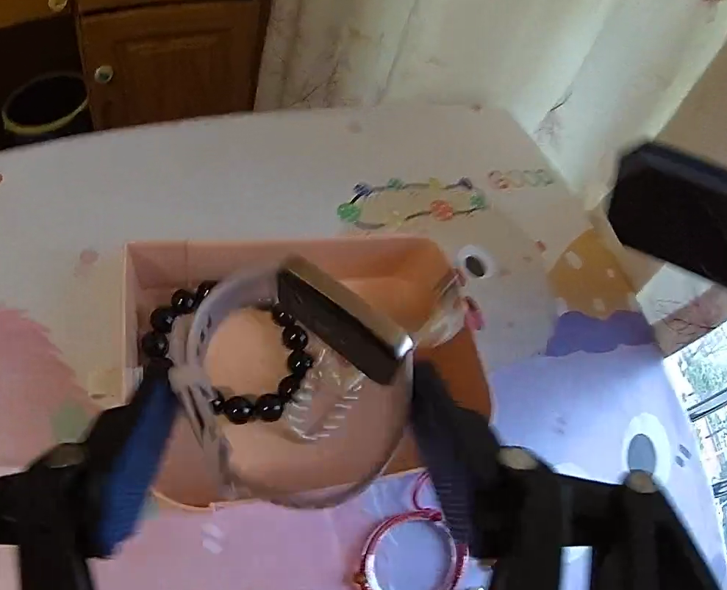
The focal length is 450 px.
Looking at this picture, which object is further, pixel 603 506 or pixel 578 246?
pixel 578 246

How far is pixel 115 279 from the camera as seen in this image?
24.1 cm

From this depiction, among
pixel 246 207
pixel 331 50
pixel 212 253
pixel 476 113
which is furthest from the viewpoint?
pixel 331 50

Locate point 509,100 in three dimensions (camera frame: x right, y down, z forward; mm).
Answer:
(166, -205, 443)

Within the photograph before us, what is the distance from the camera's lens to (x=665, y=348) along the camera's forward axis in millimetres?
344

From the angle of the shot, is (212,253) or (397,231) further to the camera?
(397,231)

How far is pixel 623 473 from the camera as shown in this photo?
27.8 cm

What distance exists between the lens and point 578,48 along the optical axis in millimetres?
343

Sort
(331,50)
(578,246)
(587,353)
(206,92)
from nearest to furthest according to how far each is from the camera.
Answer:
(587,353) < (578,246) < (331,50) < (206,92)

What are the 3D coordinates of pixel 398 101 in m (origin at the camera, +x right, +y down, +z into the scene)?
(0.041, -0.196, 0.436)

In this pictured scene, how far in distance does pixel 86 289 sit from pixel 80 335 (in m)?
0.030

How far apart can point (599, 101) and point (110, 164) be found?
1.342ft

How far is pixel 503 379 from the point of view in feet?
0.938

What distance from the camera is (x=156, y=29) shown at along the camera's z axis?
2.037 ft

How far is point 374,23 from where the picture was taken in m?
0.432

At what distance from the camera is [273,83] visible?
76.1 centimetres

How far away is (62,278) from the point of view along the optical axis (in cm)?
22.9

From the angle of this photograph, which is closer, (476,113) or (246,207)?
(246,207)

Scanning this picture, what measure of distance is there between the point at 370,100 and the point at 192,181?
0.274m

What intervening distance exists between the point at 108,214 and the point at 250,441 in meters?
0.173

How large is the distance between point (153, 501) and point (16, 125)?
1003mm

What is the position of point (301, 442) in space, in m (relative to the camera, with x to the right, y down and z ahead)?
(-0.030, 0.077, 0.226)

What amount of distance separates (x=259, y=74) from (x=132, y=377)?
2.462ft
